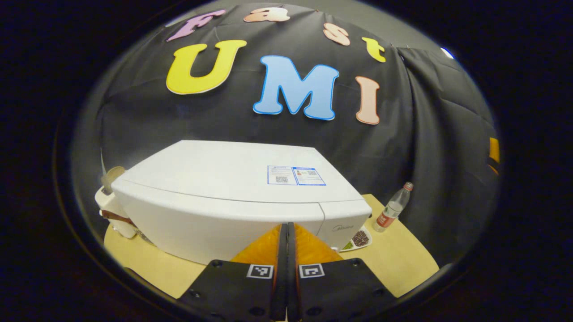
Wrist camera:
* **the plastic bottle seen at x=393, y=208 to the white microwave seen at x=224, y=174 straight line (meters):** 0.506
* **camera range to the white microwave seen at x=224, y=174 (meters):** 0.210
* **less depth (the spot at x=218, y=161 vs the divided dish seen at x=358, y=239):** spot at x=218, y=161
* **camera range to the plastic bottle seen at x=393, y=208 (meters):** 0.366
